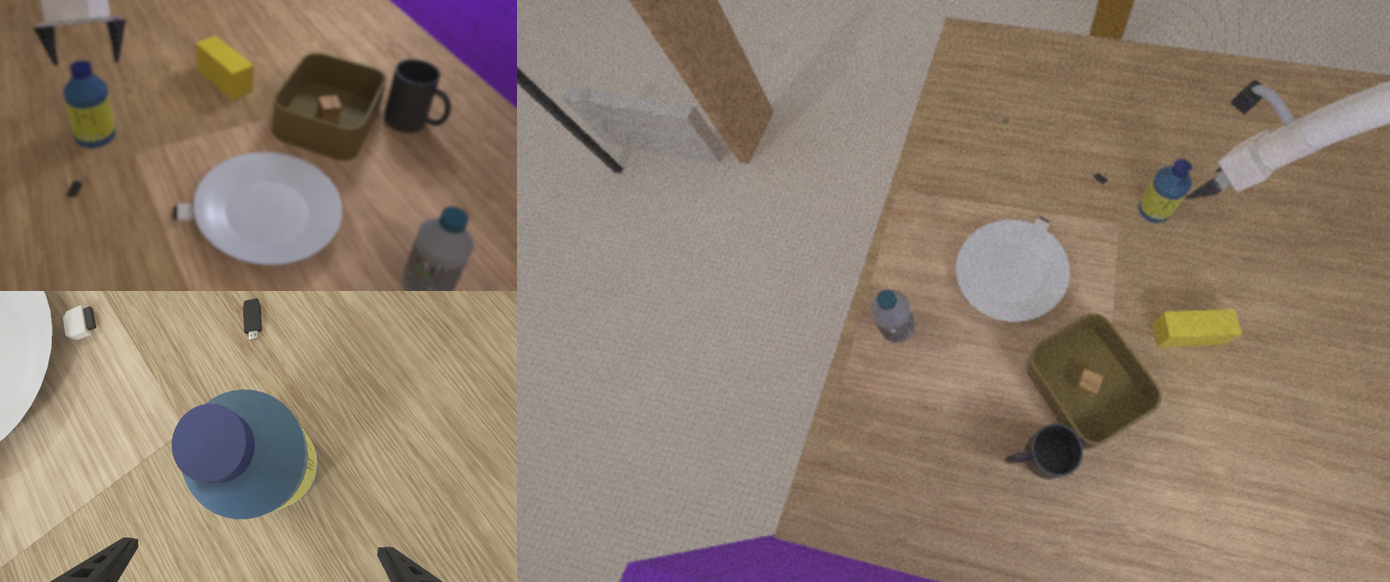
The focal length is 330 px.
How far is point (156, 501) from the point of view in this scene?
27.5cm

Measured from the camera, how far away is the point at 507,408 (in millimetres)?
223

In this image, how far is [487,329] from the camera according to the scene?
23.3cm

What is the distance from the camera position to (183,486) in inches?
10.67

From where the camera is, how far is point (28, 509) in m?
0.303

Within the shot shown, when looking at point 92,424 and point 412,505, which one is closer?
point 412,505

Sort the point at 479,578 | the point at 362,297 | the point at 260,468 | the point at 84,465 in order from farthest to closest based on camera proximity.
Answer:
the point at 84,465
the point at 362,297
the point at 479,578
the point at 260,468

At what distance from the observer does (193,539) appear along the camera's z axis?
262 mm

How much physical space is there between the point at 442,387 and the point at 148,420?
231 millimetres

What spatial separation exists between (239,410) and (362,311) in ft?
0.538

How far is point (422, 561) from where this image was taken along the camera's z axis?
0.728 ft

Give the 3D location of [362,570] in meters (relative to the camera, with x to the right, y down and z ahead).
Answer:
(0.072, 0.093, 0.230)

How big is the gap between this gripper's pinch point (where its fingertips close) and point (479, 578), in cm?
16.5

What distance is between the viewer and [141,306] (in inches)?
12.05

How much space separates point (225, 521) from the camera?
0.258 metres

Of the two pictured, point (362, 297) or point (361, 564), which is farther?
point (362, 297)

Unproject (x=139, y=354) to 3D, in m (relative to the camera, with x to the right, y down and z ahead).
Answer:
(-0.107, -0.073, 0.298)

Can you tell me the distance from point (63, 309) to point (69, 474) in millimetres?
163

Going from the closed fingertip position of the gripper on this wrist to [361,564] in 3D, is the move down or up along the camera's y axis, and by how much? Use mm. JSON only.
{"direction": "down", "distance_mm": 42}

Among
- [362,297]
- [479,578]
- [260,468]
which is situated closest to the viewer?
[260,468]

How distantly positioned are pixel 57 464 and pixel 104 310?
150 mm

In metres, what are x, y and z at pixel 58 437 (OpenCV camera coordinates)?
(-0.184, 0.001, 0.306)

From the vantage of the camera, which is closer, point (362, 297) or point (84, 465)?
point (362, 297)

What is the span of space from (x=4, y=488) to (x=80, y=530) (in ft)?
0.313

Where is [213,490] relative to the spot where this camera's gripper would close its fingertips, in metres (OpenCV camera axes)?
(-0.019, -0.023, 0.006)

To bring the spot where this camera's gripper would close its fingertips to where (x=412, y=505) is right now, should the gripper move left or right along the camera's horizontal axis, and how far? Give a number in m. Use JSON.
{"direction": "right", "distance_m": 0.106}

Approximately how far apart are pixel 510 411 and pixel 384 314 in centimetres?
10.9
